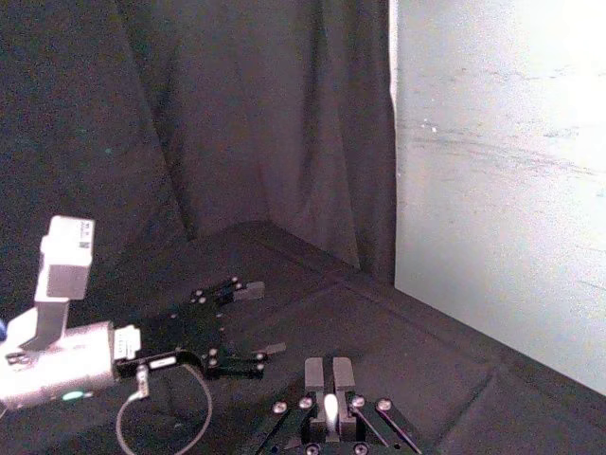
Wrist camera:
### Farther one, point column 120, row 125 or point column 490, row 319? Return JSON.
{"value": "point column 490, row 319"}

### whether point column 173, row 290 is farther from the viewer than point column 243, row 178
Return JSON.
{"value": false}

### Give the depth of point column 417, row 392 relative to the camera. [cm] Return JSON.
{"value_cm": 41.2}

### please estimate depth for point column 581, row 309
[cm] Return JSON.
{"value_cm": 66.1}

